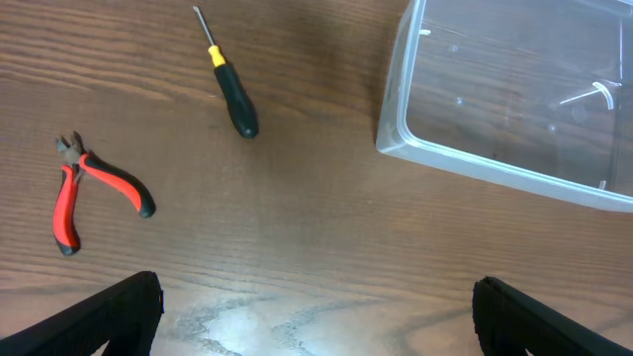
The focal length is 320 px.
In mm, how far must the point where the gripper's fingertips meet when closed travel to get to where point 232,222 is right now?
234

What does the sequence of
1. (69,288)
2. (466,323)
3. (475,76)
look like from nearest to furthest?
(69,288)
(466,323)
(475,76)

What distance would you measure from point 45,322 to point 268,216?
0.26 metres

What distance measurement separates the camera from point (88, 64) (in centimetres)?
31.1

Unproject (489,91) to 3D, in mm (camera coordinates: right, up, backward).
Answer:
(195, 101, -366)

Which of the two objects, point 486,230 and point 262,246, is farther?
point 486,230

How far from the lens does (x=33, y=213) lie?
290mm

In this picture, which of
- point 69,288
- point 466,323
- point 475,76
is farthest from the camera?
point 475,76

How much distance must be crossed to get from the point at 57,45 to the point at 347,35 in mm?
289

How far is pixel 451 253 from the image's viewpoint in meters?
0.34

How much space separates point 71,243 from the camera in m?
0.28

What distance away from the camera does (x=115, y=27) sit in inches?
12.51

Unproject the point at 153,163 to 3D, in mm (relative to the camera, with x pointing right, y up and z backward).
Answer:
(-160, 15, -309)

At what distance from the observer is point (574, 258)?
35.9 centimetres

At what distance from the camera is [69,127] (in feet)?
0.99

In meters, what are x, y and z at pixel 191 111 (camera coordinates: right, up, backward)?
(-0.127, 0.068, -0.319)

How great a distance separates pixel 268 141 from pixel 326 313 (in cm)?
18.1

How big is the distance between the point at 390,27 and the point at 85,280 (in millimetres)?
399

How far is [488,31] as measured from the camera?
373 mm

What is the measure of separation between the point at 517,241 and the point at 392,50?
9.95 inches

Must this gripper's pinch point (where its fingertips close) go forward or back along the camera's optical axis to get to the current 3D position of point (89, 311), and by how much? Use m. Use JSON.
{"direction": "back", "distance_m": 0.027}

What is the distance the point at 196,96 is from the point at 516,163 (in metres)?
0.35

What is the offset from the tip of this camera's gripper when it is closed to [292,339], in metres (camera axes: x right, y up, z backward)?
(-0.025, -0.121, -0.215)

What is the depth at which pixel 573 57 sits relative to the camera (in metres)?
0.39

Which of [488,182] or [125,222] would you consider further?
[488,182]

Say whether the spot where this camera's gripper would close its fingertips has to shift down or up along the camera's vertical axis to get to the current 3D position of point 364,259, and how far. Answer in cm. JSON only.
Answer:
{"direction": "down", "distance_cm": 4.8}

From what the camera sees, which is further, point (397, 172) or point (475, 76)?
point (475, 76)
